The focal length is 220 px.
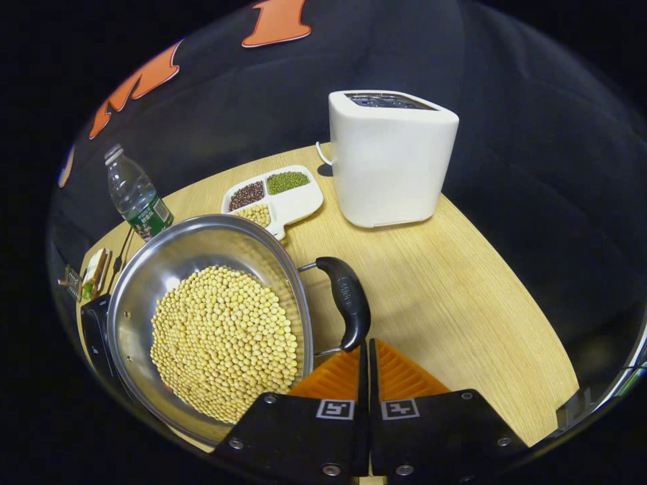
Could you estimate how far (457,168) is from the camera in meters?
0.548

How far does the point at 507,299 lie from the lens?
0.517ft

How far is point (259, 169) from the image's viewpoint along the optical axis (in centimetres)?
43.1

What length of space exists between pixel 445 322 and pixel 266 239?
0.605ft

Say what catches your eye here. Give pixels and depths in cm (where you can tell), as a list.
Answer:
- wooden table (445,296): 17.9 cm
- bottle (135,195)
- snack tray (300,202): 29.3 cm
- white toaster (391,161): 17.3 cm

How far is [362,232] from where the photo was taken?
25.2cm

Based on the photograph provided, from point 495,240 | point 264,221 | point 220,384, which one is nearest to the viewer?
point 220,384

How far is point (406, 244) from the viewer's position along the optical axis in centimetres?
23.1

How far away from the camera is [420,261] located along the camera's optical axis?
21.3cm

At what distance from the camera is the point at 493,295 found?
16.6 centimetres

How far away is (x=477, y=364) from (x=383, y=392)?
0.426ft

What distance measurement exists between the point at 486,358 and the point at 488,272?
0.362 ft

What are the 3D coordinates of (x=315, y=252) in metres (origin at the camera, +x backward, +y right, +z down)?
(-0.244, -0.010, 0.013)

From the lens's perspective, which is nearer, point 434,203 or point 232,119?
point 434,203

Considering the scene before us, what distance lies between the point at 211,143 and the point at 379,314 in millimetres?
576

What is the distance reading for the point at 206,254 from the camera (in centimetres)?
24.7

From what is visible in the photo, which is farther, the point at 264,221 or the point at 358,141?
the point at 264,221

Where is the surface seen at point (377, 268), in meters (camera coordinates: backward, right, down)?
(-0.216, 0.055, 0.031)
